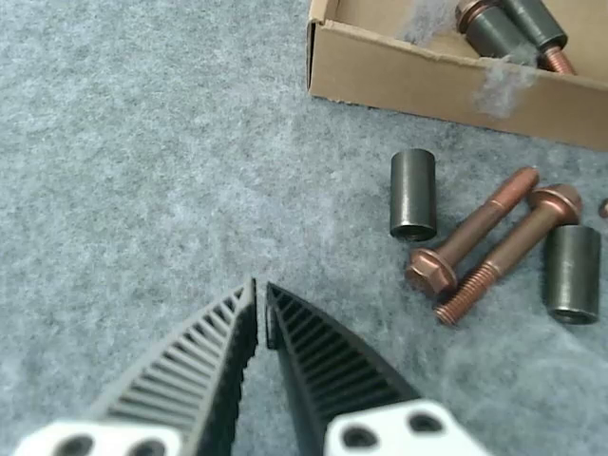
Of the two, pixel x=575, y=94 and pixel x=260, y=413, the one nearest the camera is pixel x=260, y=413.
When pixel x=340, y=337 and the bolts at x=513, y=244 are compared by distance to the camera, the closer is pixel x=340, y=337.
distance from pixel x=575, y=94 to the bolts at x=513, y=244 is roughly 3 inches
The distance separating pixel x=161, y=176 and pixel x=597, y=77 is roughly 8 inches.
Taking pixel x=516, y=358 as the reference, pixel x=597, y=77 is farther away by 2 inches.
